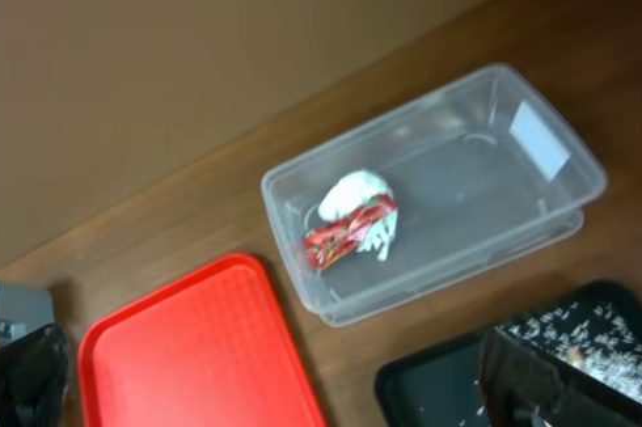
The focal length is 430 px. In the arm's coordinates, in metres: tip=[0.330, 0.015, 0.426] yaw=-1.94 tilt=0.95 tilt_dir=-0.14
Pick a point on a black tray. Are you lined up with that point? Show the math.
Black tray: pixel (425, 387)
Going straight down, the gripper lands at: (395, 400)
Error right in the image ≈ 0.033 m
Error up in the image ≈ 0.013 m
Image right, in the arm's axes = (cos(yaw), sin(yaw)) = (cos(-1.94), sin(-1.94)) = (-0.361, -0.933)
Image up, in the arm's axes = (-sin(yaw), cos(yaw)) = (0.933, -0.361)
Move = error right · image right + error up · image up = 0.033 · (-0.361, -0.933) + 0.013 · (0.933, -0.361) = (0.000, -0.035) m
Target = tip + move = (0.330, 0.015) + (0.000, -0.035) = (0.330, -0.020) m
Length of the move = √(0.000² + (-0.035)²) = 0.035 m
Lined up (within 0.02 m)? 0.035 ≥ 0.02, so no
